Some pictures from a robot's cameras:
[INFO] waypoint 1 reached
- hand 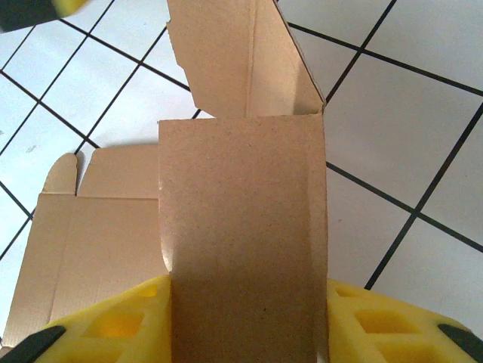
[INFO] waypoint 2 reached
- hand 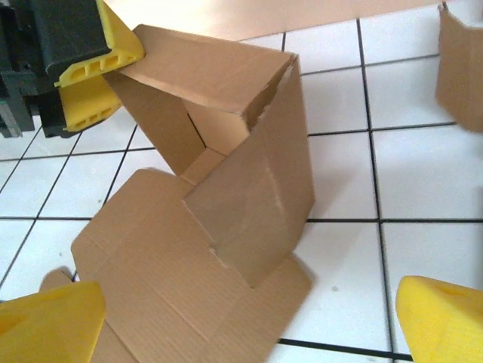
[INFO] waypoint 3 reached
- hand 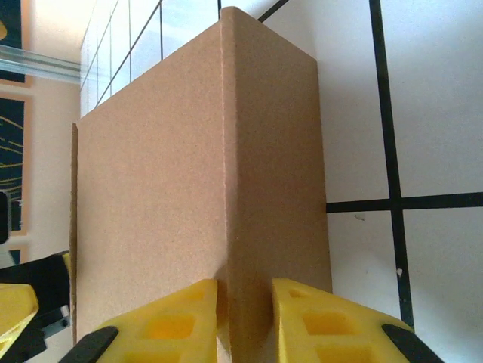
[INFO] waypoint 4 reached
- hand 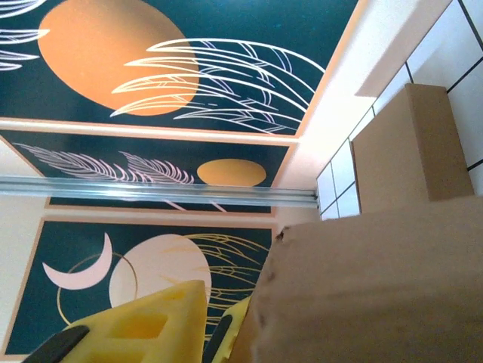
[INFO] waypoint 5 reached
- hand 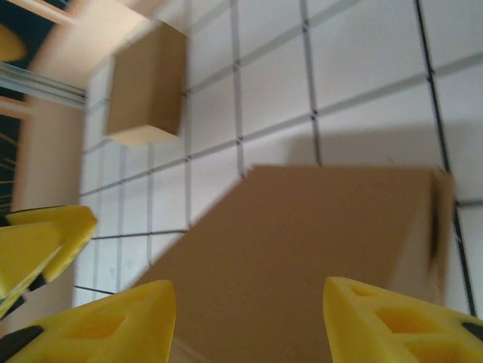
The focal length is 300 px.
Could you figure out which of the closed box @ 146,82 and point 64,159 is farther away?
Point 64,159 is deeper.
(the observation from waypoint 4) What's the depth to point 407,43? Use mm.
Roughly 411 millimetres from the viewpoint.
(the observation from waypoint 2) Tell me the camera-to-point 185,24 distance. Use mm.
444 millimetres.
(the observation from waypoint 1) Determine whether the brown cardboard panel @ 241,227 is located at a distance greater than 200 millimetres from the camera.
Nope
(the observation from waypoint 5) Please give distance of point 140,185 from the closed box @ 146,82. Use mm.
roughly 173 millimetres
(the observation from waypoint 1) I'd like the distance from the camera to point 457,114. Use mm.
215 millimetres, roughly.
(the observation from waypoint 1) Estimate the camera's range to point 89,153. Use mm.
310 millimetres.
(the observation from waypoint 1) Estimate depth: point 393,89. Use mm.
Point 393,89 sits about 233 millimetres away.
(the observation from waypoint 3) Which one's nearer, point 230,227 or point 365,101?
The nearer one is point 230,227.
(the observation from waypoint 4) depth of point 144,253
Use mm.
I'd estimate 777 millimetres.
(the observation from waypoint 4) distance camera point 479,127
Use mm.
312 millimetres from the camera.
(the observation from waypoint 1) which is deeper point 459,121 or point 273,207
Looks like point 459,121.
